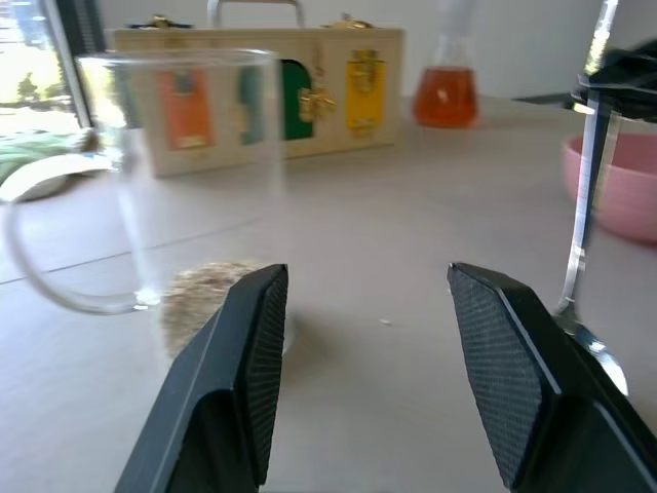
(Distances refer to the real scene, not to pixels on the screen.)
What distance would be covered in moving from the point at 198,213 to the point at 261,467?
0.898ft

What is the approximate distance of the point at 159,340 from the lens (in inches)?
7.46

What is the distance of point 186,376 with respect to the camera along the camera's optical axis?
0.209 feet

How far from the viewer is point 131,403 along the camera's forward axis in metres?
0.16

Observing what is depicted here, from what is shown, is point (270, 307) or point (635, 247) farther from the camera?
point (635, 247)

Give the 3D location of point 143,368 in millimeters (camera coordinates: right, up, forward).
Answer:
(-80, -52, 175)

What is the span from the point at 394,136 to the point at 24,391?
0.44 metres

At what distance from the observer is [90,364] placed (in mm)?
177

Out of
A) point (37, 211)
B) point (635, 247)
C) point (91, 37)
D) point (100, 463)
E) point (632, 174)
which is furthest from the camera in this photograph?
point (91, 37)

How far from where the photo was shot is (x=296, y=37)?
391mm

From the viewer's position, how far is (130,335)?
192 mm

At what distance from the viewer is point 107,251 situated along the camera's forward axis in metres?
0.27

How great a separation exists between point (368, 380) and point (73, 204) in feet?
0.95

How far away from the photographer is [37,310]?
0.680 feet

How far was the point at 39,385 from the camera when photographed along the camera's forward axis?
166mm

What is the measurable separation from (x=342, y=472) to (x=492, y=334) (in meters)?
0.09

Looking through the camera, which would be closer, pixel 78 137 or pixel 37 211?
pixel 37 211

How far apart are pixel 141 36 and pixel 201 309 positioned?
11.07 inches

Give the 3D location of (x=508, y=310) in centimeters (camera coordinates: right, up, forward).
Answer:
(3.2, -1.1, 7.2)

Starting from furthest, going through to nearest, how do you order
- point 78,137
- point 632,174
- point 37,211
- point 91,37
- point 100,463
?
point 91,37
point 78,137
point 37,211
point 632,174
point 100,463

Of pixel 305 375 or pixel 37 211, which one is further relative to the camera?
pixel 37 211

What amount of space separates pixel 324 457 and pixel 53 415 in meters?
0.10

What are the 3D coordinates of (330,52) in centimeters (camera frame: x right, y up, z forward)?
(0.2, 20.1, 41.1)
